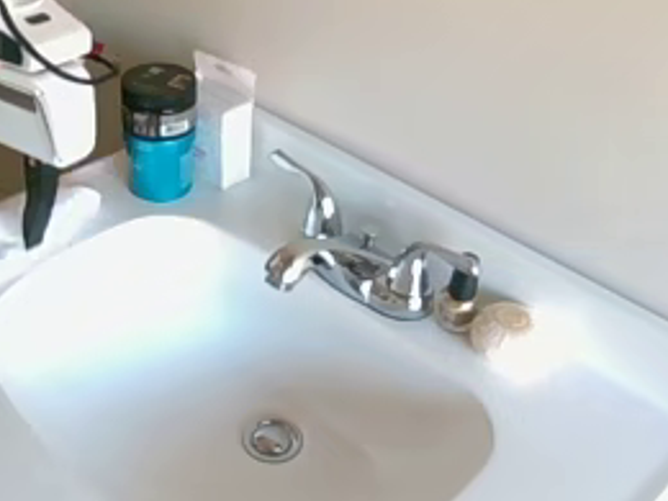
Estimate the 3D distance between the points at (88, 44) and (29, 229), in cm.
17.1
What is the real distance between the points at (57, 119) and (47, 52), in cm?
5.0
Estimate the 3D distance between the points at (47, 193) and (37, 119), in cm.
8.2
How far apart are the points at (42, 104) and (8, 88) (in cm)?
4.4
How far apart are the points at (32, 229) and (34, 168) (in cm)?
6.0
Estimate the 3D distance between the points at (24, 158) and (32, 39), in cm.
11.2
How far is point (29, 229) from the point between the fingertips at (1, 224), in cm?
5.3
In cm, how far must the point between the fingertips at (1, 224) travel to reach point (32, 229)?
5.6
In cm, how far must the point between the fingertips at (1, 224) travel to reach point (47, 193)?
7.6
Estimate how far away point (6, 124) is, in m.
0.81
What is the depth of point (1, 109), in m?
0.80
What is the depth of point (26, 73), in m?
0.76
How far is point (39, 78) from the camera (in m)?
0.75
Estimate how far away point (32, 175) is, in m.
0.82
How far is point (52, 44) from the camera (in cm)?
75.0
